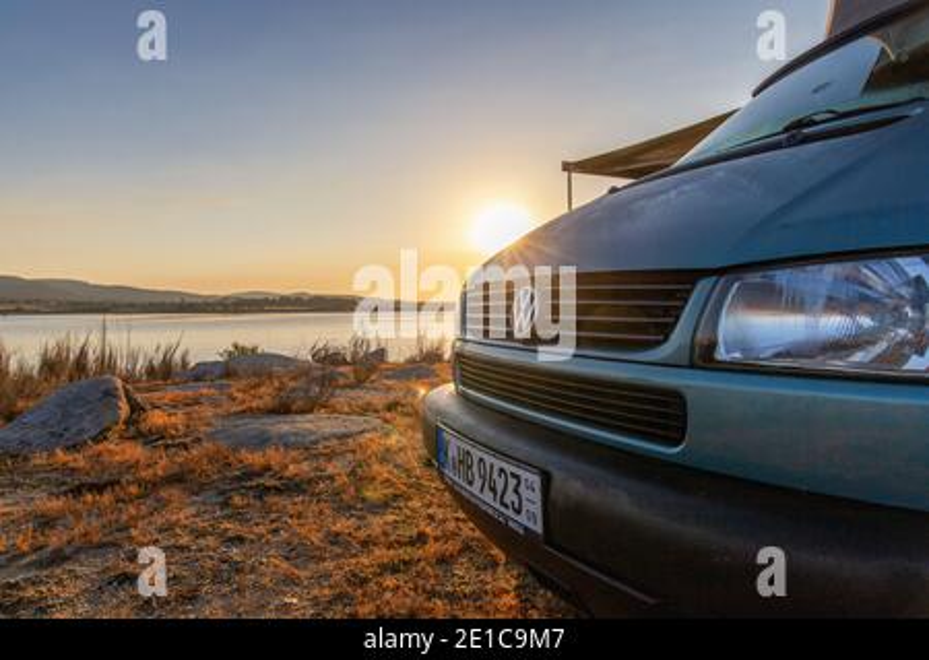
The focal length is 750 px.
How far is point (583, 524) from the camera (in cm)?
150.8
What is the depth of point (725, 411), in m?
1.40
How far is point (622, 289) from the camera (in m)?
1.56
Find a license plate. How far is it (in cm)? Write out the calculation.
Location: (492, 481)
Edges: (438, 440), (541, 518)
Span in the image = sqrt((541 - 438)**2 + (518 - 440)**2) = 129 px
Actual span ~ 29.8 cm
Depth = focal length * actual span / span in the image = 750 * 29.8 / 129 = 173.3 cm
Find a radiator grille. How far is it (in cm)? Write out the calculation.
Location: (593, 310)
Edges: (465, 318), (686, 304)
Span in the image = sqrt((686 - 465)**2 + (318 - 304)**2) = 221 px
Actual span ~ 46.0 cm
Depth = focal length * actual span / span in the image = 750 * 46.0 / 221 = 156.1 cm
